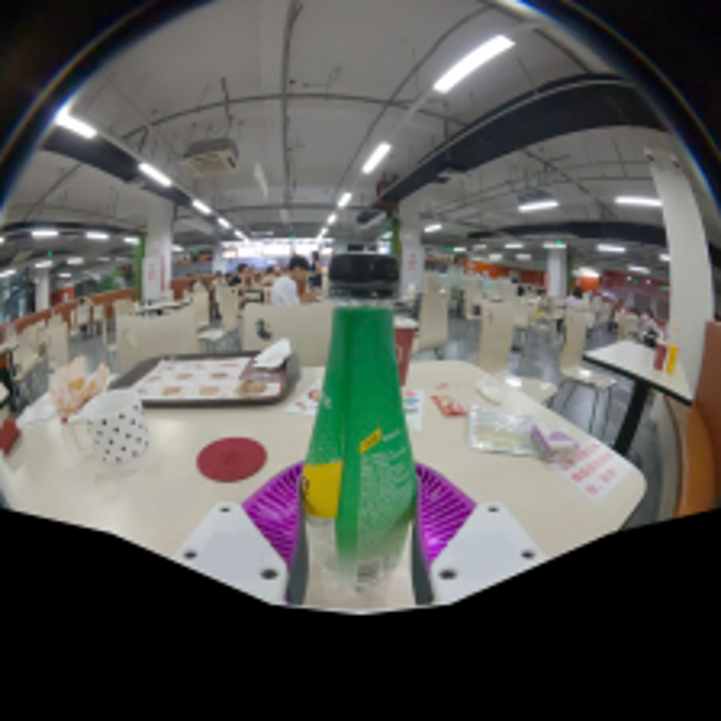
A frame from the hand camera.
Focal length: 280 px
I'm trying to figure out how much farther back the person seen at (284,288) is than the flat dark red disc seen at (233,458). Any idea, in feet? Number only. 6.7
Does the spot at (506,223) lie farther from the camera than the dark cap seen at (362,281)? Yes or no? Yes
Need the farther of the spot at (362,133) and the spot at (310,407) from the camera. spot at (362,133)
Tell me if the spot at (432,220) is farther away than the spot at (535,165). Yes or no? Yes
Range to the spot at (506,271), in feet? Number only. 22.2
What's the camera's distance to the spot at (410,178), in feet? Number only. 13.8
